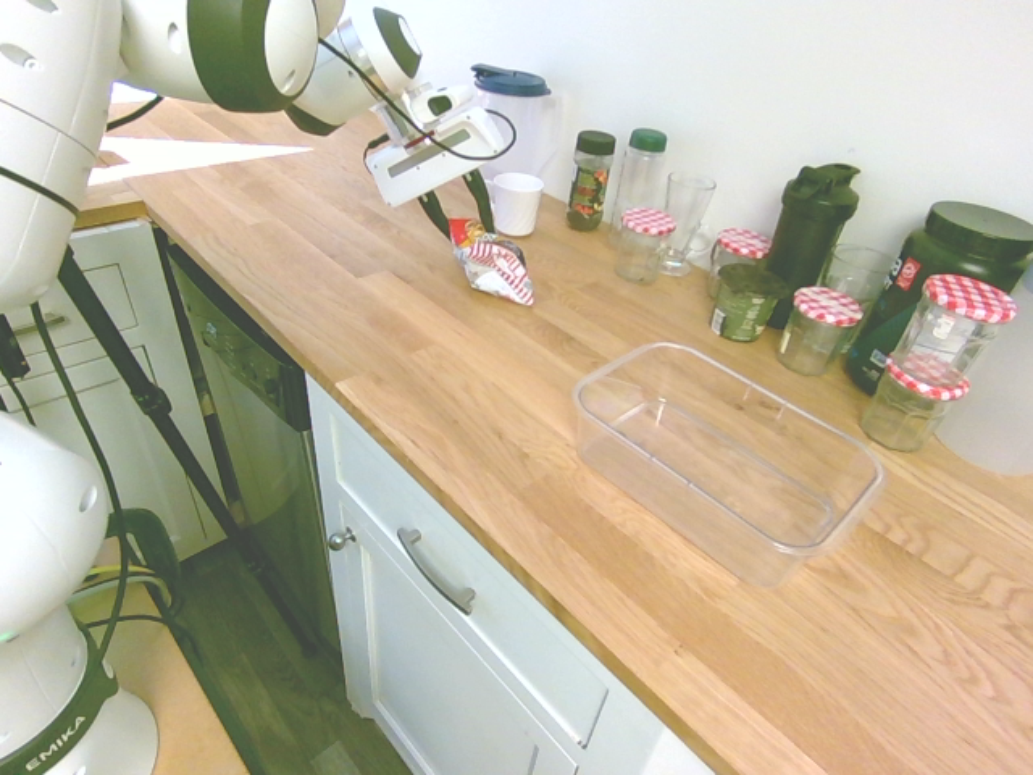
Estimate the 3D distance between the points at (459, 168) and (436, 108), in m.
0.083
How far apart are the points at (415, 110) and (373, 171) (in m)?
0.125
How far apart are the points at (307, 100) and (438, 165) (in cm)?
20.1
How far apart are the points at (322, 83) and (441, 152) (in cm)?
18.8
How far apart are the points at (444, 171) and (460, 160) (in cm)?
3.0
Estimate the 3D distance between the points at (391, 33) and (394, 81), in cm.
5.0
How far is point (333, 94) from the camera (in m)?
0.745
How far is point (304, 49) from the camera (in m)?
0.740
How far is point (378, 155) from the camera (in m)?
0.904
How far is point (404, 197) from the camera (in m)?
0.929
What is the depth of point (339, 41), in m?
0.724
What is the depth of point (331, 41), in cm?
72.8
